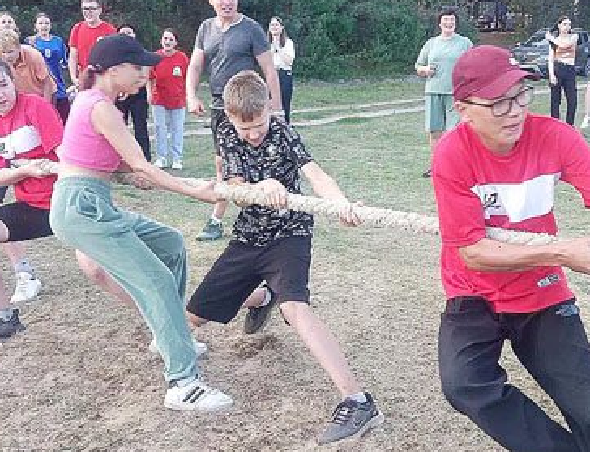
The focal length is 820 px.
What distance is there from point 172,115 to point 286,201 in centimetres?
620

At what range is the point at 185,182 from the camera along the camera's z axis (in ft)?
12.2

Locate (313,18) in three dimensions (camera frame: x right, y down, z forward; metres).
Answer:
(0.53, -5.78, 22.80)

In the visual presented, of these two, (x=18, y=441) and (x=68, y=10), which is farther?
(x=68, y=10)

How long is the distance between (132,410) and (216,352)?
0.75 m

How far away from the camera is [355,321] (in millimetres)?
4768

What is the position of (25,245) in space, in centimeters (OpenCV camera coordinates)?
(-214, 16, 660)

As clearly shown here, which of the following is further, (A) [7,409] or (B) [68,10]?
(B) [68,10]

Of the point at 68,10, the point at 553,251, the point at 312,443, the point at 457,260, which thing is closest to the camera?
the point at 553,251

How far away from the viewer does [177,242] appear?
4171mm

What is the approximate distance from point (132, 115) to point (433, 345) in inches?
231

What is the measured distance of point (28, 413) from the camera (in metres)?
3.79

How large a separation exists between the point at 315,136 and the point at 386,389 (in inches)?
360

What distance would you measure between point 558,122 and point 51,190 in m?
3.02

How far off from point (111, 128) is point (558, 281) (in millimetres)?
2061

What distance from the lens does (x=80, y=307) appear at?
5161 millimetres

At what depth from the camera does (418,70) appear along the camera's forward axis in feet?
29.4

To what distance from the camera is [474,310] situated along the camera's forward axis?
2815 mm

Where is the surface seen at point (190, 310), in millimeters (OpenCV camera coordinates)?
(-500, 406, 3959)

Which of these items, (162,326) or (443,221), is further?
(162,326)

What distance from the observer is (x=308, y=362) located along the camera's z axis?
4.28 metres

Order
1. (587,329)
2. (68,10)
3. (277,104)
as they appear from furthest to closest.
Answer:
1. (68,10)
2. (277,104)
3. (587,329)
